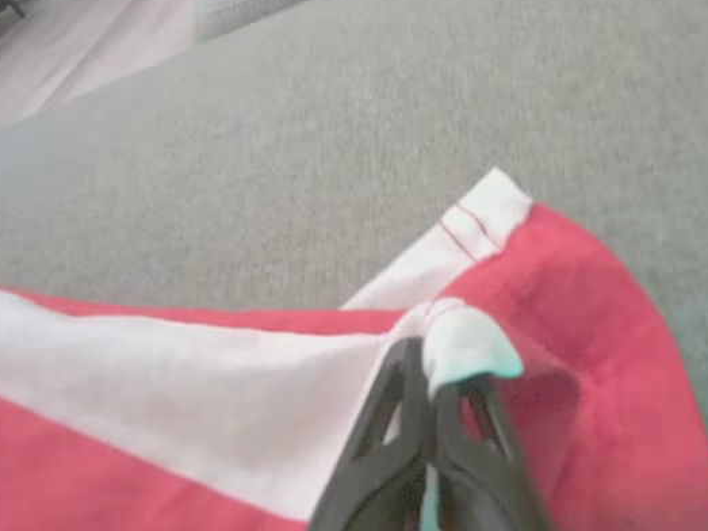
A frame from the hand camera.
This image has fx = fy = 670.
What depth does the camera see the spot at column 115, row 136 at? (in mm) Around 303 mm
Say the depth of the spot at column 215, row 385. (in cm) Around 13.0 cm
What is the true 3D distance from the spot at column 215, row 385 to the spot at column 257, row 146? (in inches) Around 4.8 in
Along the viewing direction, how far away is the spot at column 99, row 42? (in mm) Around 2154 mm
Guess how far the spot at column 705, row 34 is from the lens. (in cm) Around 17.7 cm
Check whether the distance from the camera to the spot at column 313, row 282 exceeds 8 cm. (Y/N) Y
